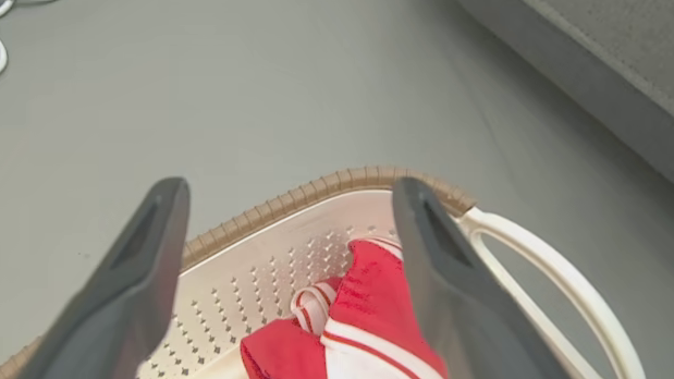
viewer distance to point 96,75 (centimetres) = 48.9
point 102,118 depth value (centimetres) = 46.9
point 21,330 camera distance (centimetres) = 38.2
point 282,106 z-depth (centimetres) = 49.0
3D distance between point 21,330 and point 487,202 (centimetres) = 38.0
